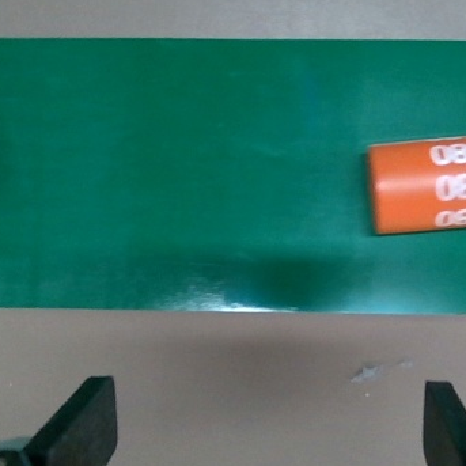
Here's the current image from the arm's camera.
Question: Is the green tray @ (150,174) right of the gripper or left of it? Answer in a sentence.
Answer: With the gripper as reference, the green tray @ (150,174) sits to the left.

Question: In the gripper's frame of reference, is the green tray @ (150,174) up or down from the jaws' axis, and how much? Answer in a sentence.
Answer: The TCP, moving up or down in the tool frame to center on the green tray @ (150,174), needs to go 61 mm up.

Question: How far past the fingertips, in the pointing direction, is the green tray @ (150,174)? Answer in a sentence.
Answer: Ignoring sideways offset, the green tray @ (150,174) is ahead of the fingertips along the tool axis by 129 mm.

